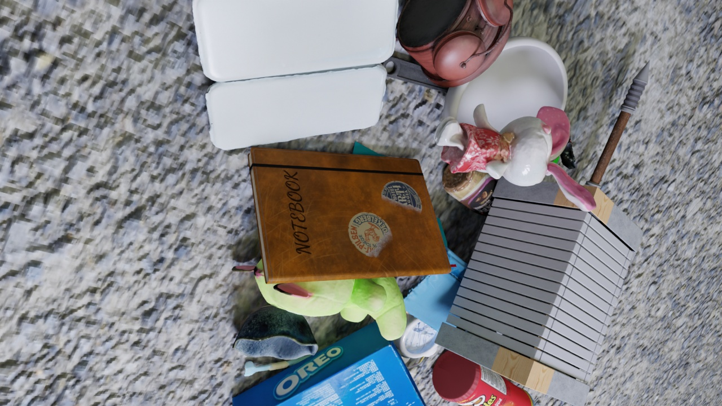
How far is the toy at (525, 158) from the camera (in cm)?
61.2
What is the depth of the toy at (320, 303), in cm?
64.2
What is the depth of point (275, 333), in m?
0.64
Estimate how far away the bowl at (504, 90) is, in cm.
67.7
